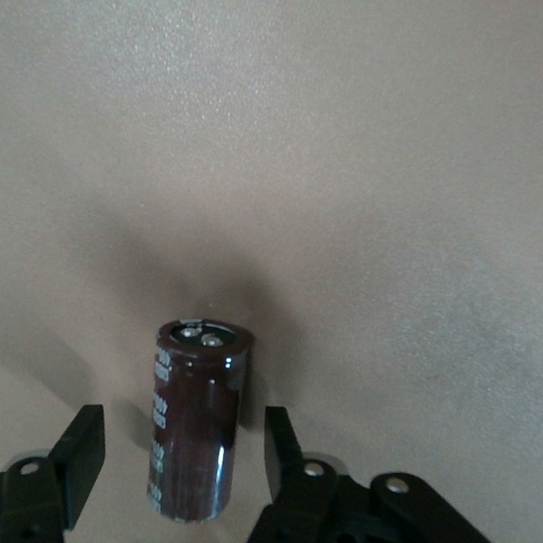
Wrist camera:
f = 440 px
A grasp on the electrolytic capacitor located at (196, 430) requires a jaw opening of about three centimetres.
The physical length of the electrolytic capacitor located at (196, 430) comes to roughly seven centimetres.
From the lens, the electrolytic capacitor located at (196, 430) is about fourteen centimetres away.
